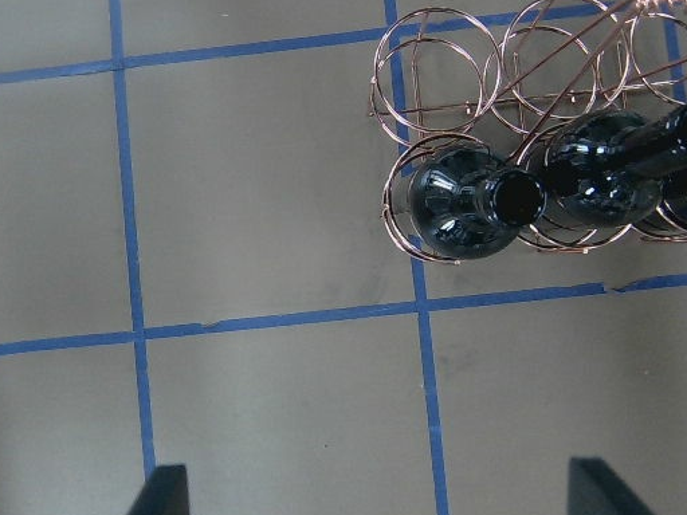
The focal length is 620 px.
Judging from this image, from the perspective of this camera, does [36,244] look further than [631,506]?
Yes

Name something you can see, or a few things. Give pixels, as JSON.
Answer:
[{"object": "basket", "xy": [486, 59]}]

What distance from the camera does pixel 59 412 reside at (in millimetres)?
532

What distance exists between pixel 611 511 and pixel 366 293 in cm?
40.8

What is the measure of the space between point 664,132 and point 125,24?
44.4cm

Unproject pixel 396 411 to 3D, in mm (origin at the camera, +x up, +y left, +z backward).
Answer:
(-129, -44, -529)

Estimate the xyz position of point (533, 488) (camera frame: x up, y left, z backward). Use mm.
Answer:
(-192, -158, -527)

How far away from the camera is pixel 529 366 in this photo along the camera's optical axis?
529mm

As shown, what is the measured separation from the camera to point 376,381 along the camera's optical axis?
530 mm

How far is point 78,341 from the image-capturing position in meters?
0.533

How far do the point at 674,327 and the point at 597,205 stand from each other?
8.75 inches

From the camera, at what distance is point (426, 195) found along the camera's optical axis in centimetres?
37.2

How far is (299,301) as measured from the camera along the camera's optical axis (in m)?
0.531

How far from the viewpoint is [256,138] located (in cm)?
53.4

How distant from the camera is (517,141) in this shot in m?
0.532

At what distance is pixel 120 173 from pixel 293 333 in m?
0.204

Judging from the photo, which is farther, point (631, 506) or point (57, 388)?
point (57, 388)
